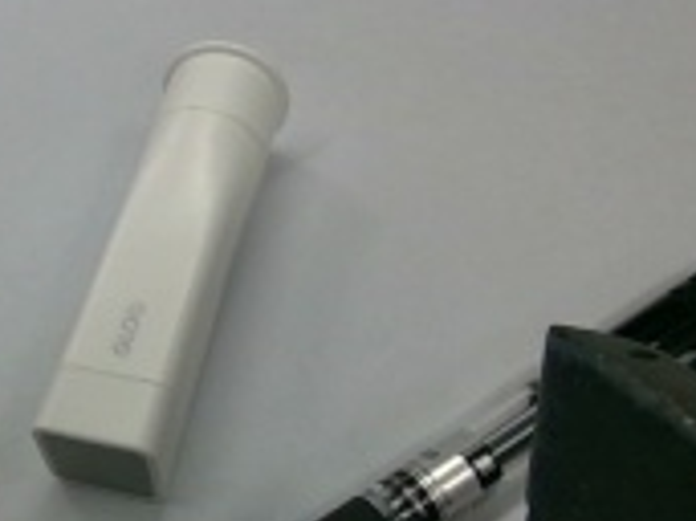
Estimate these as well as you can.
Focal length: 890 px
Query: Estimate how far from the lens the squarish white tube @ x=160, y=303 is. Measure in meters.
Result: The depth is 0.142 meters.
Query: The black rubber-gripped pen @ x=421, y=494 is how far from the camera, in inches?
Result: Roughly 5.4 inches.
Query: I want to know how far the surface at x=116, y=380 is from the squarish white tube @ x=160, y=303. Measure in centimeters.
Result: Just about 1.6 centimeters.
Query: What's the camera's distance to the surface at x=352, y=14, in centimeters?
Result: About 22.9 centimeters.
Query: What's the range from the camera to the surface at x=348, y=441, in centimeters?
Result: Looks like 15.1 centimeters.
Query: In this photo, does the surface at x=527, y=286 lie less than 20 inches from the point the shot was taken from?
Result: Yes.
